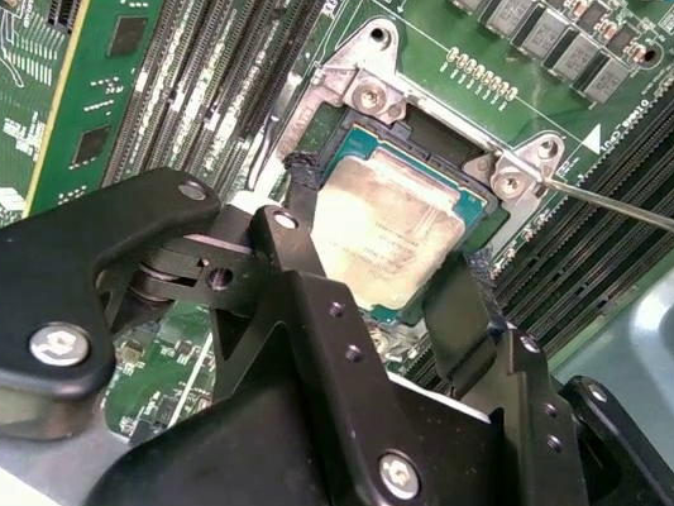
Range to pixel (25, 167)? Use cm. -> 15.0 cm
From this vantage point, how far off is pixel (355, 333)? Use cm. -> 8.2 cm
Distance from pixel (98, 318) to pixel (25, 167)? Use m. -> 0.109 m
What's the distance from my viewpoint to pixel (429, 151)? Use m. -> 0.142 m
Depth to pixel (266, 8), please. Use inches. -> 4.9 in
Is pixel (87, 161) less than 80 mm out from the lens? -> Nope
